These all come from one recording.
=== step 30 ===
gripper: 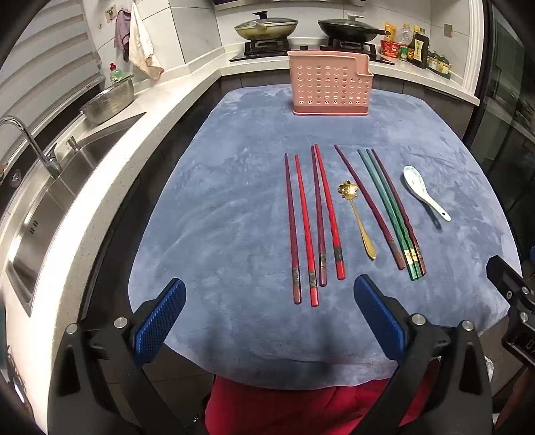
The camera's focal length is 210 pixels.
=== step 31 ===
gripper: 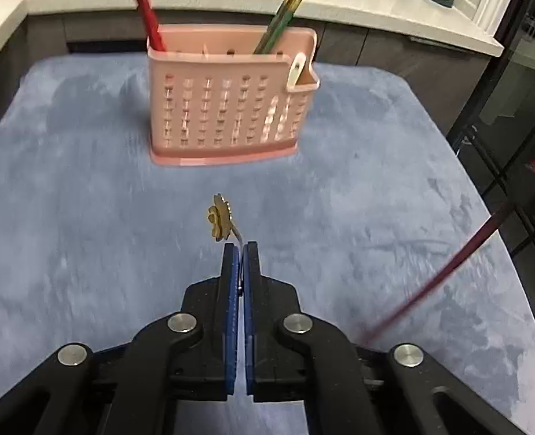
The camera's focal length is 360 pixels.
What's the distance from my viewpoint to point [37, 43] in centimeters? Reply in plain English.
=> Depth: 58.7 cm.
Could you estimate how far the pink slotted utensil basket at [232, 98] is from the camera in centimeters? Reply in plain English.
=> Looks like 34.1 cm.
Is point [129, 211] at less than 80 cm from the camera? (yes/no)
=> Yes
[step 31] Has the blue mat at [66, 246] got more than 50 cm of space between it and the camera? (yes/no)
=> No
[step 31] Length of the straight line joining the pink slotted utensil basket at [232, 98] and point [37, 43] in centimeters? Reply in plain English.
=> Roughly 58.1 cm in a straight line.
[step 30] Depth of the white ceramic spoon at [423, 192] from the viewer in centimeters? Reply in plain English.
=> Maybe 25.0 cm.
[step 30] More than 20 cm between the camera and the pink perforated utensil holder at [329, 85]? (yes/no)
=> Yes
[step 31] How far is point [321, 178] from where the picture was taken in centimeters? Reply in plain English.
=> The depth is 43.7 cm.
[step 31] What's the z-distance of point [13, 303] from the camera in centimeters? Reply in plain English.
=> 26.7 cm from the camera.
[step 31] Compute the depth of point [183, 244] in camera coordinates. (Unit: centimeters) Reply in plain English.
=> About 34.7 cm from the camera.
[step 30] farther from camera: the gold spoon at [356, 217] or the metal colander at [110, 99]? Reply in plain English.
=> My answer is the metal colander.
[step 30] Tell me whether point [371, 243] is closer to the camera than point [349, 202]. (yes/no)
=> Yes
